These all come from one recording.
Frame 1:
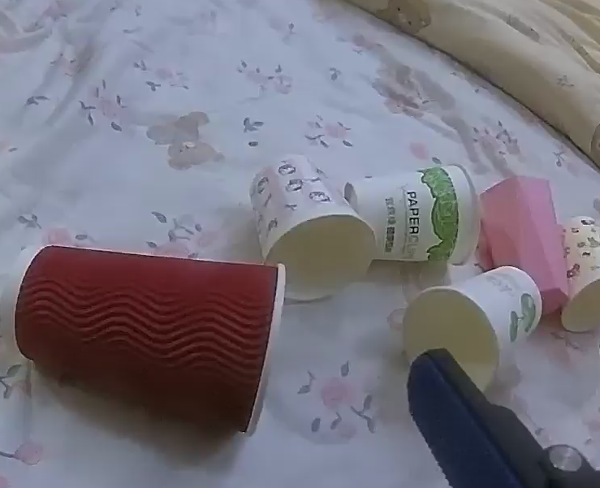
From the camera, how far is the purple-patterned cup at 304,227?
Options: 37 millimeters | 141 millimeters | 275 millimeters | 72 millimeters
275 millimeters

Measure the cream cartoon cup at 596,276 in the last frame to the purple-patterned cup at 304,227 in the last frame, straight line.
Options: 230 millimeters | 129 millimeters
230 millimeters

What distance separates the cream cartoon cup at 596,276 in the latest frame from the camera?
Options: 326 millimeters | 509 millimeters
326 millimeters

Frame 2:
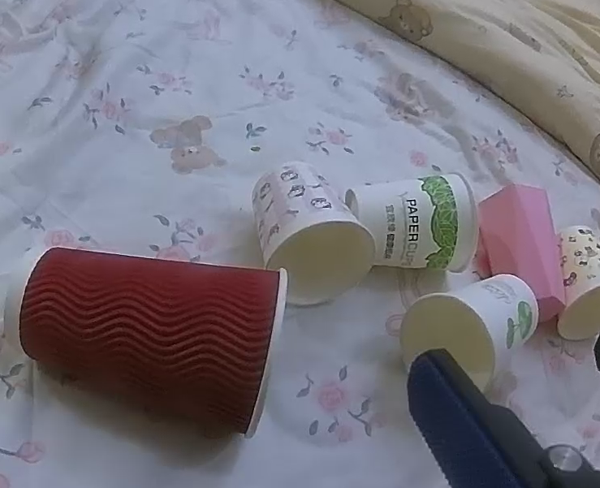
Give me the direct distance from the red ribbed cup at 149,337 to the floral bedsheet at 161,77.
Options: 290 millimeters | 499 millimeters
290 millimeters

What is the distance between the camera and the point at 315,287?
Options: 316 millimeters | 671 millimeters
316 millimeters

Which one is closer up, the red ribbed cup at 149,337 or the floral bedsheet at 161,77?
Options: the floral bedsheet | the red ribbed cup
the red ribbed cup

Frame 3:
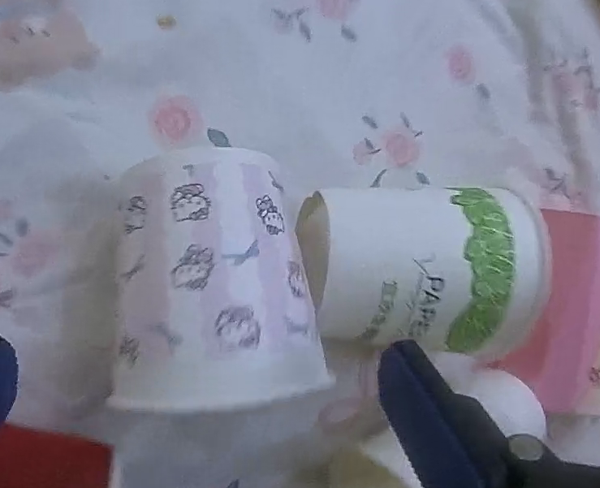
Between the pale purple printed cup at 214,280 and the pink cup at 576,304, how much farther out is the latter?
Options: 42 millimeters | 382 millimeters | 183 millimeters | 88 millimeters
88 millimeters

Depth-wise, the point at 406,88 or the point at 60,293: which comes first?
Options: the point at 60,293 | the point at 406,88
the point at 60,293

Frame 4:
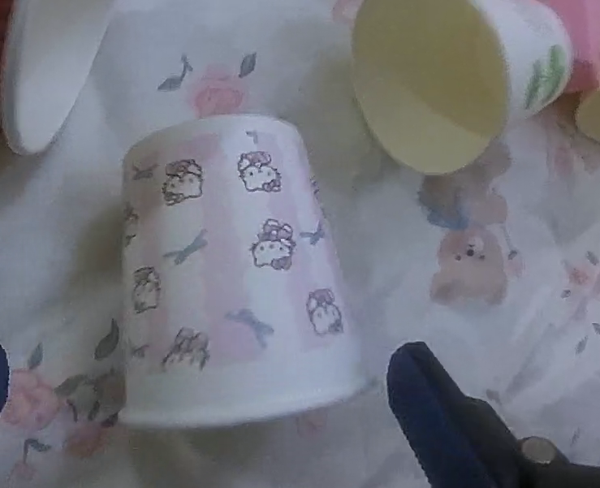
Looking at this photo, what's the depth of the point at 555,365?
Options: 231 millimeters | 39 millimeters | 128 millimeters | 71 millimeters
231 millimeters

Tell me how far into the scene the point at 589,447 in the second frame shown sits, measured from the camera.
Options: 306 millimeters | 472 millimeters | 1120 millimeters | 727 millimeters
306 millimeters

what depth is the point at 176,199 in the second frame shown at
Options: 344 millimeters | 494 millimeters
344 millimeters

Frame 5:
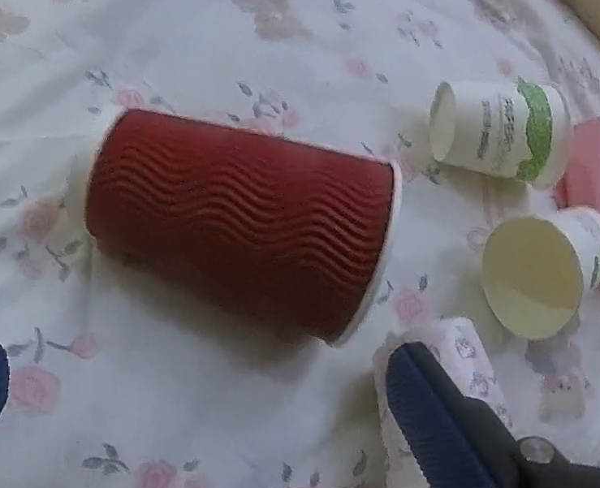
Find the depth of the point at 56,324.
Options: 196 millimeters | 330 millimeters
196 millimeters

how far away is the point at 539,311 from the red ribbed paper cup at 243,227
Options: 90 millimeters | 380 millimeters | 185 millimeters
185 millimeters

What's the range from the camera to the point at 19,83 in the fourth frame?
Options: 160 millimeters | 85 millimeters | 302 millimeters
85 millimeters

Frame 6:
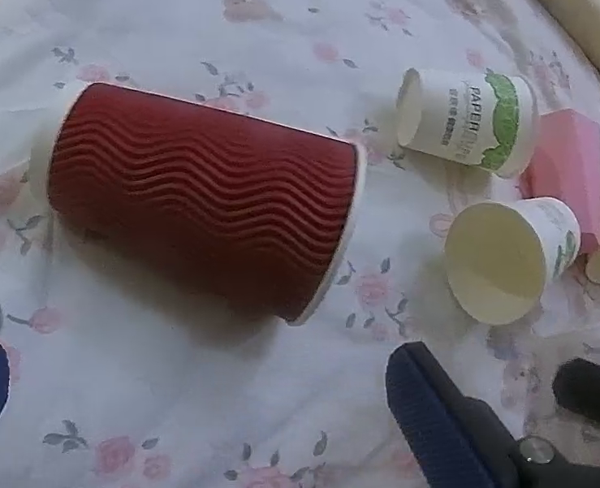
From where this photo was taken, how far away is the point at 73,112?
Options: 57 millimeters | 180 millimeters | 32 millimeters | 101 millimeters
180 millimeters

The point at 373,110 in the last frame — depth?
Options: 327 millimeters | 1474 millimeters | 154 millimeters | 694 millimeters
327 millimeters

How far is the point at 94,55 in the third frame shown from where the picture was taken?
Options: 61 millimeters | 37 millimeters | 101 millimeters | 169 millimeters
169 millimeters

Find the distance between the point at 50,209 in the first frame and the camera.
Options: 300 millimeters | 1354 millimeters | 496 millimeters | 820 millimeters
300 millimeters

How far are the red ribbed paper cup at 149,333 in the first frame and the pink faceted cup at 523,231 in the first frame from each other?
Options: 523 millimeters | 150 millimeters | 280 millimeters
280 millimeters

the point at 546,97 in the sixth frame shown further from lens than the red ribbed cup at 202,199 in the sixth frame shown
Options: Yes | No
Yes

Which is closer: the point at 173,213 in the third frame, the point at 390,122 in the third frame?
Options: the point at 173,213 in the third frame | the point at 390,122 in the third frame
the point at 173,213 in the third frame

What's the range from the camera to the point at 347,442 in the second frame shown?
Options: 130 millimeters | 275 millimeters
275 millimeters

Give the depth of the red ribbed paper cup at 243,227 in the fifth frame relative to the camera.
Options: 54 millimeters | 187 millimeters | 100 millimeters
187 millimeters

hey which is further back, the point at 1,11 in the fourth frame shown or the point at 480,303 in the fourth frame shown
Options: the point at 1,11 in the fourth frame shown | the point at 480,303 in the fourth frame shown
the point at 480,303 in the fourth frame shown

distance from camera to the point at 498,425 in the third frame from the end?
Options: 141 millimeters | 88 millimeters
88 millimeters

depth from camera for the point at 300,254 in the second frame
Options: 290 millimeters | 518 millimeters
290 millimeters

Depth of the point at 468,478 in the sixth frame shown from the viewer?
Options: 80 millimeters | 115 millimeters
80 millimeters

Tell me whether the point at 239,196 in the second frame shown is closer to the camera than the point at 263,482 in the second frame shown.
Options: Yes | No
No

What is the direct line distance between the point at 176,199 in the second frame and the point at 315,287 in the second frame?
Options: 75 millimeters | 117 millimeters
117 millimeters

